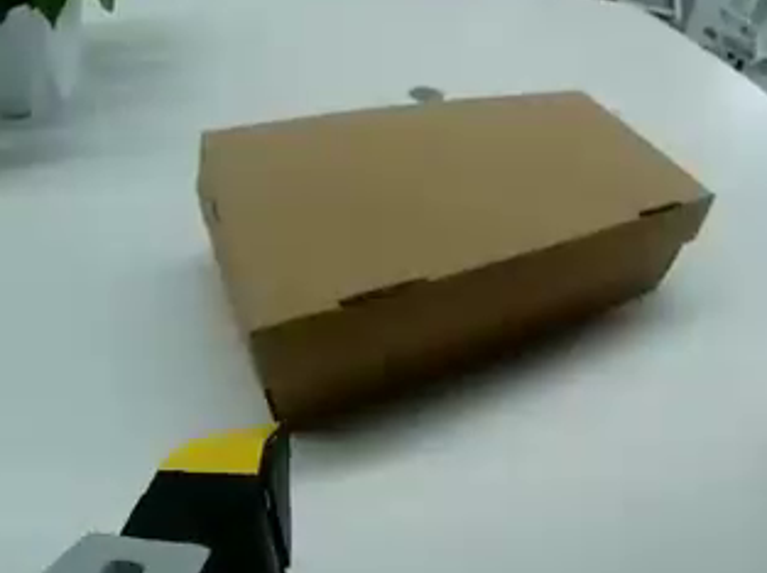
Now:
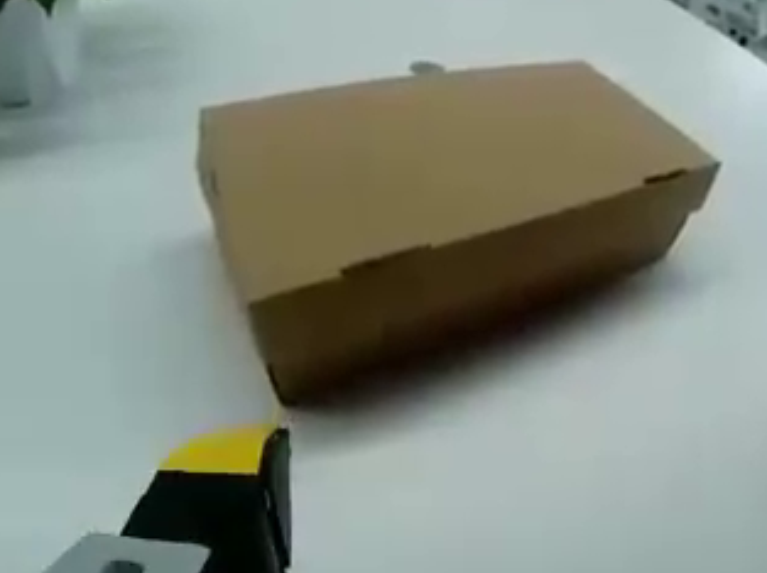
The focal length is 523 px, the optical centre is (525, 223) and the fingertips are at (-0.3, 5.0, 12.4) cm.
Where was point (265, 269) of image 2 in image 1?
[267, 297]
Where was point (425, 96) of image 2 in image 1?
[425, 124]
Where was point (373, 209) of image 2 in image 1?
[373, 239]
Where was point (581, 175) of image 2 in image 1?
[579, 204]
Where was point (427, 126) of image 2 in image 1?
[427, 154]
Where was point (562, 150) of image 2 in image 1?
[559, 182]
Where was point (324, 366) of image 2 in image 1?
[323, 391]
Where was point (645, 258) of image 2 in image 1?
[637, 289]
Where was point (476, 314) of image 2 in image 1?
[473, 343]
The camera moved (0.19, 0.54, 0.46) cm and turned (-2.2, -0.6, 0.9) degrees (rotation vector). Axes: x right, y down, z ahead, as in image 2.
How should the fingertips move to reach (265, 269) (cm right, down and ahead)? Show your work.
In image 1: (267, 297)
Lens distortion: large, but it mostly cancels out here
With the camera's turn undone = (267, 297) rotated by (2.2, 0.6, -0.9) degrees = (276, 280)
Shift in x = 276 − 265 = 11 px
Pixels from centre = 276 − 525 = -249 px
Depth = (focal length × move right − pixels from centre × move ahead) / shift = (523 × 0.19 − (-249) × 0.46) / 11 = (99.37 − (-114.54)) / 11 = 213.91 / 11 = 19.4 cm
Right of the camera ≈ -10.6 cm
Down from the camera ≈ 1.9 cm
Offset = (right, down, depth) − fingertips = (-10.6, 1.9, 19.4) − (-0.3, 5.0, 12.4) = (-10.3, -3.1, 7.0) cm
Between the fingers? no
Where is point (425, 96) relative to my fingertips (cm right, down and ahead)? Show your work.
In image 1: (425, 124)
Lens distortion: small
With the camera's turn undone = (425, 124) rotated by (2.2, 0.6, -0.9) degrees = (428, 105)
Shift in y = 105 − 96 = 9 px, too small to triangulate
Depth ≈ 31.5 cm
Right of the camera ≈ -6.3 cm
Down from the camera ≈ -7.9 cm
Offset = (right, down, depth) − fingertips = (-6.3, -7.9, 31.5) − (-0.3, 5.0, 12.4) = (-6.0, -12.9, 19.1) cm
Between the fingers? no
